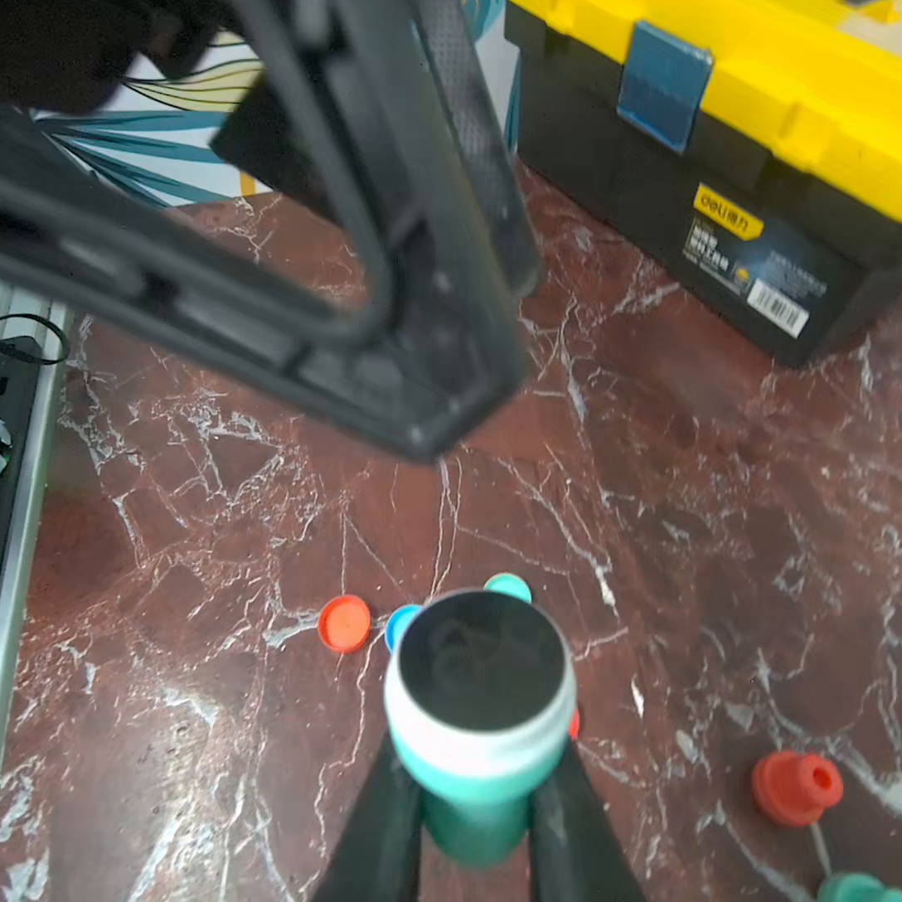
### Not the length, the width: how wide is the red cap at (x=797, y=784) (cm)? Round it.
about 4 centimeters

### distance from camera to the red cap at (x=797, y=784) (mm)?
about 232 millimeters

